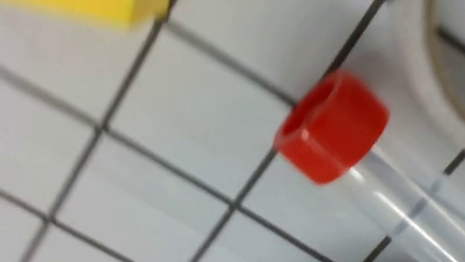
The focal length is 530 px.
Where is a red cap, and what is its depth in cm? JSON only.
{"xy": [336, 124], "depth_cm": 13.5}
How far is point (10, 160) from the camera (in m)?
0.164
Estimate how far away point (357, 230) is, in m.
0.168
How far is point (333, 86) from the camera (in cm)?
14.1
